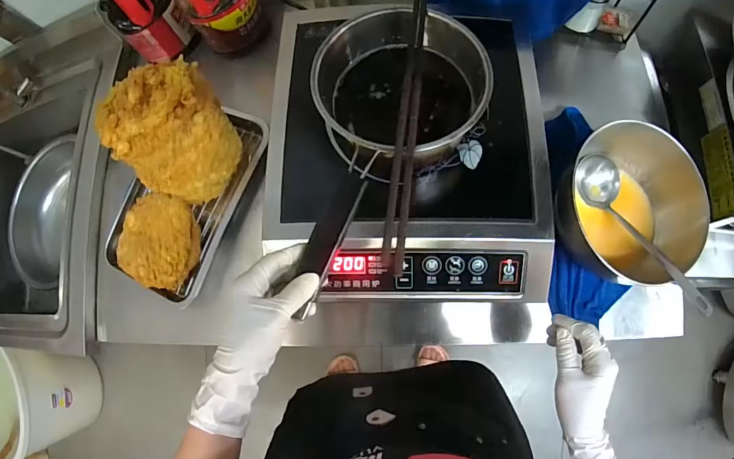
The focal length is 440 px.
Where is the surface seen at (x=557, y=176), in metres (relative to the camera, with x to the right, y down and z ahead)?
(0.269, -0.084, 0.576)

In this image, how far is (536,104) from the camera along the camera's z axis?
0.519 metres

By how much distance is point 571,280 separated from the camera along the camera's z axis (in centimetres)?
56.6

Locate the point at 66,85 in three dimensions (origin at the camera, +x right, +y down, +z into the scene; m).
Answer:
(-0.640, -0.341, 0.737)

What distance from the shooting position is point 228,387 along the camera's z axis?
0.332 meters

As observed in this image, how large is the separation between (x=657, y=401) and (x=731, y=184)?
1059 millimetres

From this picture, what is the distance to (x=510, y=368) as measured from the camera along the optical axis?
120.6 centimetres

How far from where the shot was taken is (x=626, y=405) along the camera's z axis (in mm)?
1250

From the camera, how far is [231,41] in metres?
0.654

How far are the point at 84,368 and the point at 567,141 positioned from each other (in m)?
1.773

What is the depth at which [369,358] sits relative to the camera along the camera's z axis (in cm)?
130.8

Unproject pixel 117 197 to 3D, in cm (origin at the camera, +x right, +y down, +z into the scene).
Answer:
(-46.0, -7.6, 71.2)

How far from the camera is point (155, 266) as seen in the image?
1.897ft

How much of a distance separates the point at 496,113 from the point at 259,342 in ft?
1.546

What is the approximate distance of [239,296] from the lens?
0.360 metres
